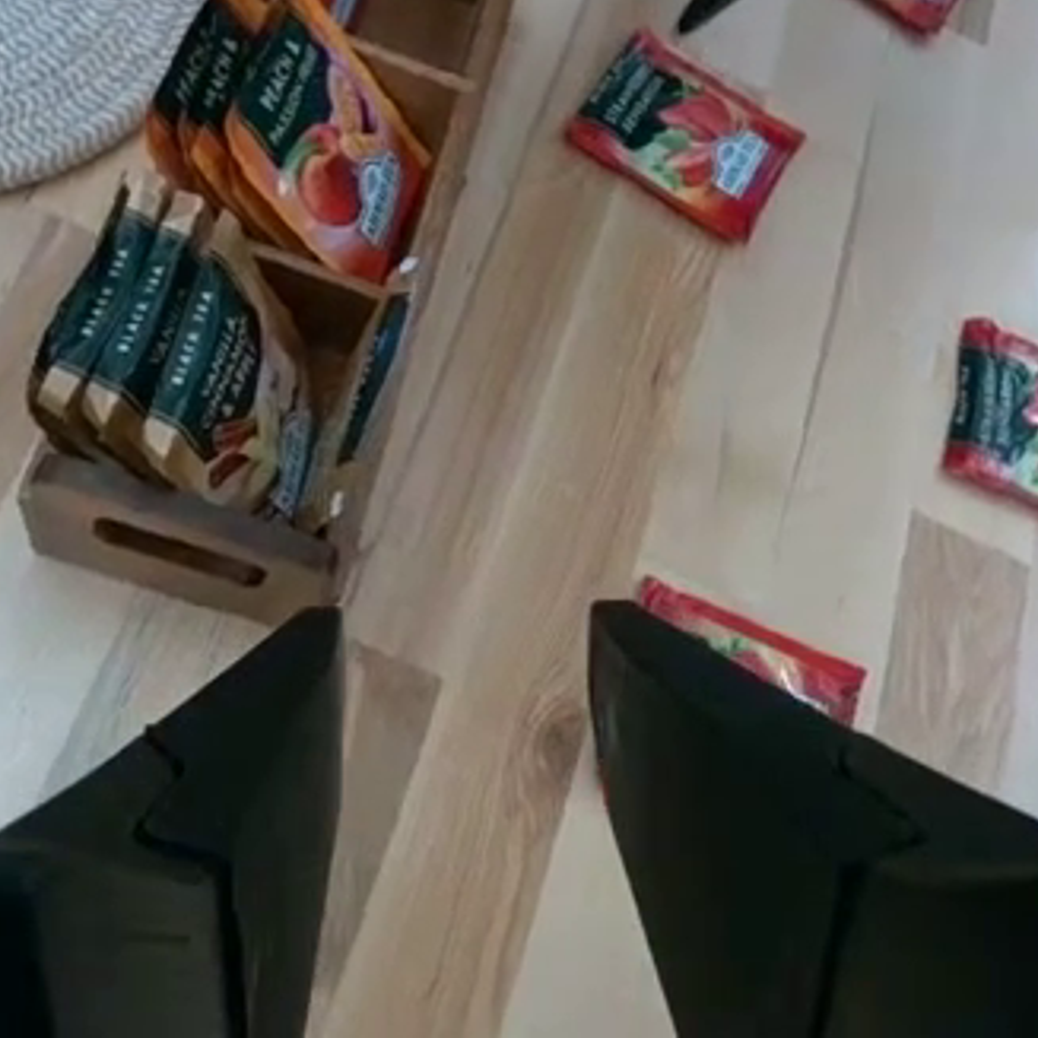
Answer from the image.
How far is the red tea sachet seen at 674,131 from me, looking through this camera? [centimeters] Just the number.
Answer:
37.2
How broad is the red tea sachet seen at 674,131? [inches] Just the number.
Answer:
2.9
